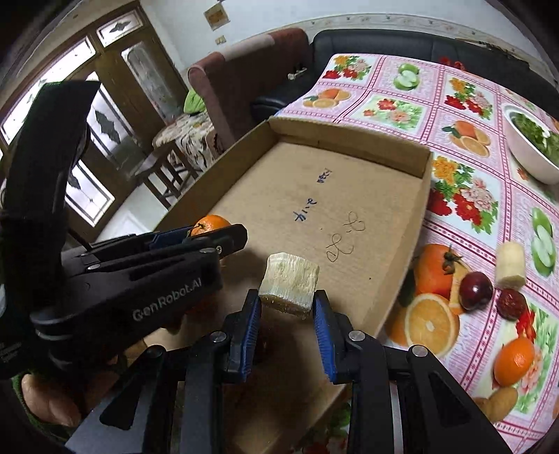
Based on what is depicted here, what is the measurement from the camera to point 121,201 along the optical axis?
7.488 ft

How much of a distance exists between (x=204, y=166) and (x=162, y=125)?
155.9 centimetres

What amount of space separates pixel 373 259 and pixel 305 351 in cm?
8.3

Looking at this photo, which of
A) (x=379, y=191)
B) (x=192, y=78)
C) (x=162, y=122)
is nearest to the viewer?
(x=379, y=191)

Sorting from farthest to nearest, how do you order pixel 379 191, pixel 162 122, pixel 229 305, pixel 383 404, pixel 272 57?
pixel 162 122 → pixel 272 57 → pixel 379 191 → pixel 229 305 → pixel 383 404

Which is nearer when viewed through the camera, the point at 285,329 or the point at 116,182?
the point at 285,329

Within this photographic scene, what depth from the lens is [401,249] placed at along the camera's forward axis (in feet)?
0.459

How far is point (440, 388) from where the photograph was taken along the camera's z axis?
0.046 m

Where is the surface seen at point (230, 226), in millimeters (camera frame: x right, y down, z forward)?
(-38, -10, 146)

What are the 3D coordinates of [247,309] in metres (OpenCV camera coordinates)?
(-0.018, 0.033, 0.099)

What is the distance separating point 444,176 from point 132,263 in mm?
266

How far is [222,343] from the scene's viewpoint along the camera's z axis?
0.075 metres

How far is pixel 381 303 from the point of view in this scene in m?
0.118

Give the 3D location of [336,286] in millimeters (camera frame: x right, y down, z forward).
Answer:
(37, 33, 150)

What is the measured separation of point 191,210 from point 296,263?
15.3cm

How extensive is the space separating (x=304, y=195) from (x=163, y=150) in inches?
66.54

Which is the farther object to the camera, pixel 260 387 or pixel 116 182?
pixel 116 182

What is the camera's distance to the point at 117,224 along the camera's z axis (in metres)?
2.042

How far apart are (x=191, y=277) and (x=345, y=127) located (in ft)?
0.671

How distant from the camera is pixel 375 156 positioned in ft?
0.656

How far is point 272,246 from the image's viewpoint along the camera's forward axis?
183 mm

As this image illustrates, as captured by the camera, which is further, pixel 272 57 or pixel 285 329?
pixel 272 57

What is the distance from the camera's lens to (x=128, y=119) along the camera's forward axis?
188.3cm
